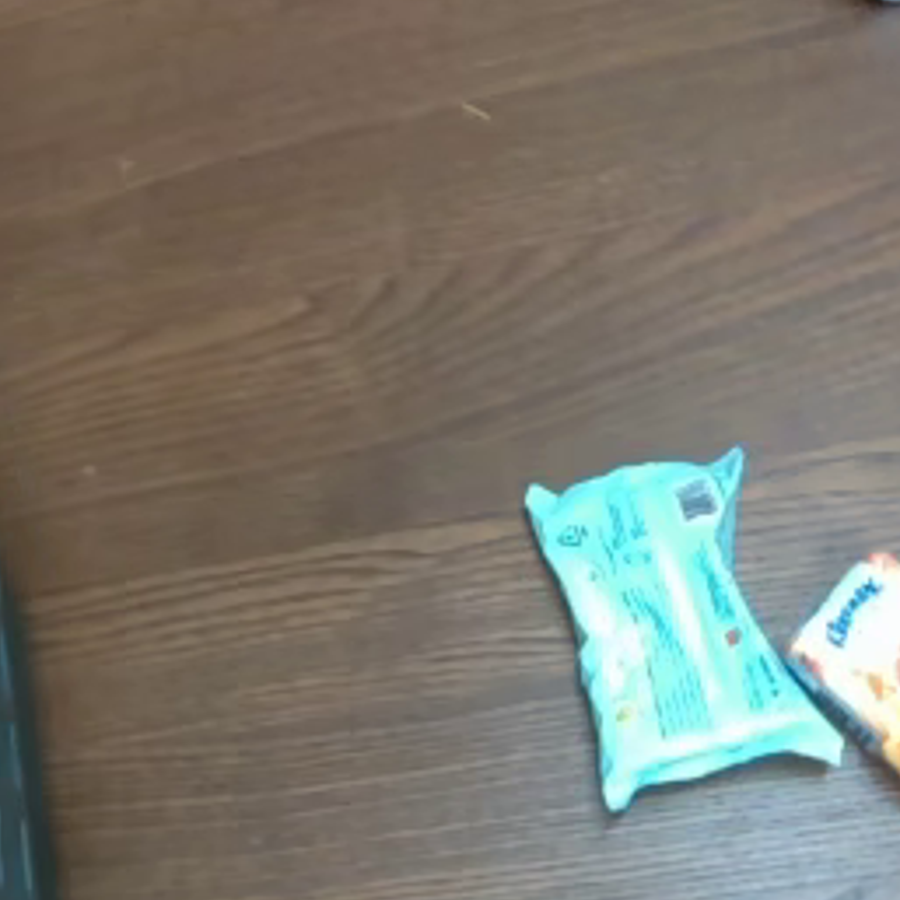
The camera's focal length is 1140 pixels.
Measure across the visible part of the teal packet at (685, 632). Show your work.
Real span: about 11.8 cm
Edge pixels: (642, 466), (721, 767)
Span in the image = sqrt((721 - 642)^2 + (767 - 466)^2) = 311 px
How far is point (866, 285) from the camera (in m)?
0.467
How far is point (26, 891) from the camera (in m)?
0.379
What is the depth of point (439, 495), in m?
0.464
